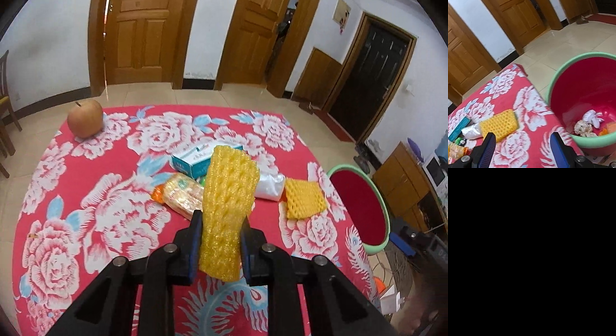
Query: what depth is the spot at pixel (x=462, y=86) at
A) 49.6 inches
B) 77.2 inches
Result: B
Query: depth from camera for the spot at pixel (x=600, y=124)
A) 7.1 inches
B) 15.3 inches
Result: B
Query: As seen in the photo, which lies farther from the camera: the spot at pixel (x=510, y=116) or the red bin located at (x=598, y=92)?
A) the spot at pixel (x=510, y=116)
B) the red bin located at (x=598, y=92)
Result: B
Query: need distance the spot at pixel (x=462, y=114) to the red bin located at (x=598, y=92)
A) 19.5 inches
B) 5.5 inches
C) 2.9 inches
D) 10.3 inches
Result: A
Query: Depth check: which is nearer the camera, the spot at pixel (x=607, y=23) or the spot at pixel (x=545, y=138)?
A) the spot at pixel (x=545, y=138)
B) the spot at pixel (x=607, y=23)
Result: A
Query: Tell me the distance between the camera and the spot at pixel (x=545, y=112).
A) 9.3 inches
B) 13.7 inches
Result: A
